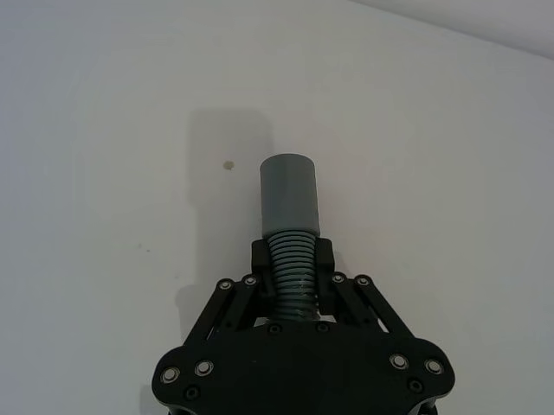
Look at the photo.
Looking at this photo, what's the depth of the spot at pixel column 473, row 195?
17.4cm
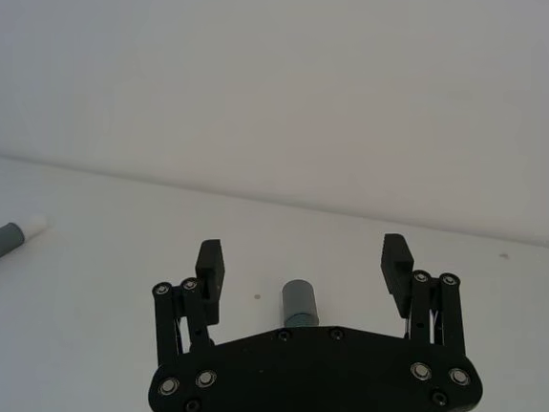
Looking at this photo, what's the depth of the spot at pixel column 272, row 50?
37.7cm
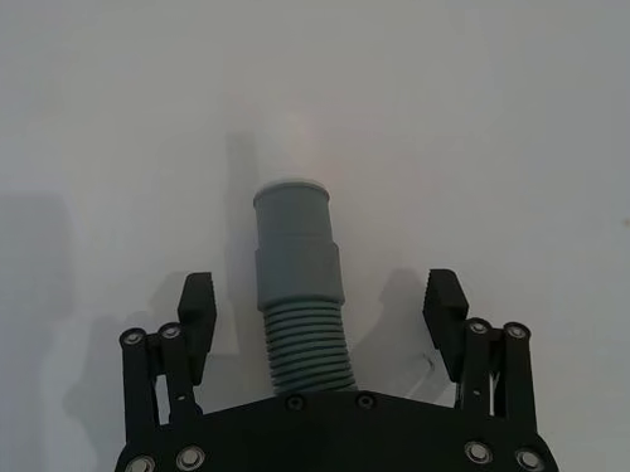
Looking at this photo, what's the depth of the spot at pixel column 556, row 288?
17.8cm
